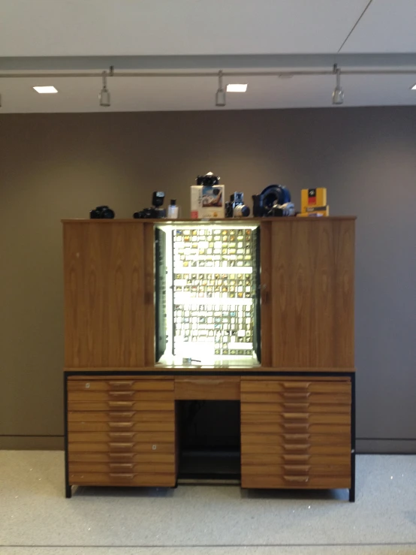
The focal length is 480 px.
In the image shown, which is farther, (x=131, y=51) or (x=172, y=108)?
(x=172, y=108)

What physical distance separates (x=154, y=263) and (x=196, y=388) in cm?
87

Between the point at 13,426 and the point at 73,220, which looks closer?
the point at 73,220

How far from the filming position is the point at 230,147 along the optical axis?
3816mm

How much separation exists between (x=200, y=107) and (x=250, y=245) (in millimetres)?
1240

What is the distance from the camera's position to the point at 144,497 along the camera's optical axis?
314 cm

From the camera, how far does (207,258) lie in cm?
339

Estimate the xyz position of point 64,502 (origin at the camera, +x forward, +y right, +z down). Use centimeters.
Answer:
(310, -93, 146)

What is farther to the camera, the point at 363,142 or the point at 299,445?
the point at 363,142

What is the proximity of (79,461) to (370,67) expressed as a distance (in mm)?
3156

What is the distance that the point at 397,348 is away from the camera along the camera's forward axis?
12.4ft

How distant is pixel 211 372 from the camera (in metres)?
3.10

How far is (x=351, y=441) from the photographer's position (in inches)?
120

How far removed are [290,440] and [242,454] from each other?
319mm

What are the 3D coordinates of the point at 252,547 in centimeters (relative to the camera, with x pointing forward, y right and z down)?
(260, 24, 147)

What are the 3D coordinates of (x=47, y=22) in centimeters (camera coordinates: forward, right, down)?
(247, -83, -132)

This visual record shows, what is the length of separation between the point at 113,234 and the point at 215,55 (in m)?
1.31

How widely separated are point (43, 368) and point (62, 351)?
0.70ft

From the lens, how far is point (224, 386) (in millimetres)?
3104

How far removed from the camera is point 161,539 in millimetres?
2666

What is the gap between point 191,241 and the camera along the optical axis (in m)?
3.40
